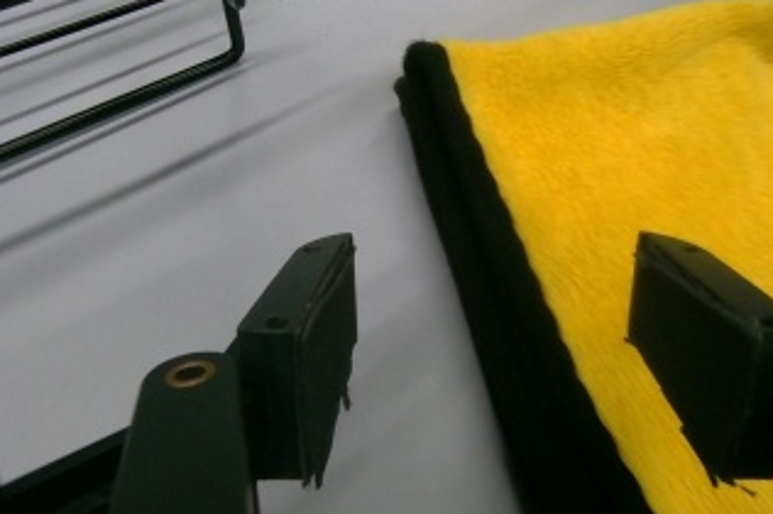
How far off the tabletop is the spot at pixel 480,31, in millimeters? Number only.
0
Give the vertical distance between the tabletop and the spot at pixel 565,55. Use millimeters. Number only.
15
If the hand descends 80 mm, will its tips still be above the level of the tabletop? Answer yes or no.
No
